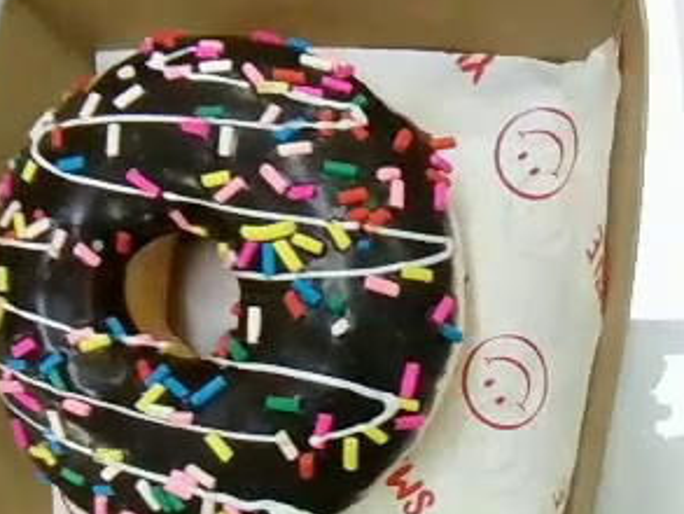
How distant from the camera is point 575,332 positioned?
0.150 m

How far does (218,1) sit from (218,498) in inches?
3.74

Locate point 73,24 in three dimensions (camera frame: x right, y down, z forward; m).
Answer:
(-0.061, -0.053, 0.180)

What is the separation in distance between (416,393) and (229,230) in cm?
4.0

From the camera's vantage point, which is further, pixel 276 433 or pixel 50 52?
pixel 50 52

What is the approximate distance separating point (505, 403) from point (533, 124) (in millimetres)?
53

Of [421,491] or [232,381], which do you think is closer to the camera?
[232,381]

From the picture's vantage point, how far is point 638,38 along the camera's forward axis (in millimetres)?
131

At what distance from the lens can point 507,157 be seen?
158 mm

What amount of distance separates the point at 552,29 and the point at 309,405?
0.081 meters

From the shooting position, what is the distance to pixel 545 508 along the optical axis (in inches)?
5.85

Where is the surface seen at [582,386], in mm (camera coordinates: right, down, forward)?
(44, 23, 148)

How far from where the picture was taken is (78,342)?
135 millimetres

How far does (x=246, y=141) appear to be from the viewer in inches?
5.33

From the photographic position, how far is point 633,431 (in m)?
0.143

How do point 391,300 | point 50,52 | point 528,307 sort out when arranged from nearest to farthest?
1. point 391,300
2. point 528,307
3. point 50,52

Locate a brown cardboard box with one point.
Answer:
[610, 351]

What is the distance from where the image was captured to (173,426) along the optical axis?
0.442 feet
